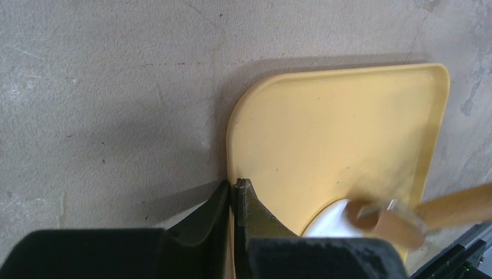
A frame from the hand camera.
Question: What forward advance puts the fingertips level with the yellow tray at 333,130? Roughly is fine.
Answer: 2in

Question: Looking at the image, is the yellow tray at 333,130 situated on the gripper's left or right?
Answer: Right

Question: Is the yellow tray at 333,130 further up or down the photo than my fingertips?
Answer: Up

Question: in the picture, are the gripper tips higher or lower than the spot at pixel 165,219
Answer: Higher

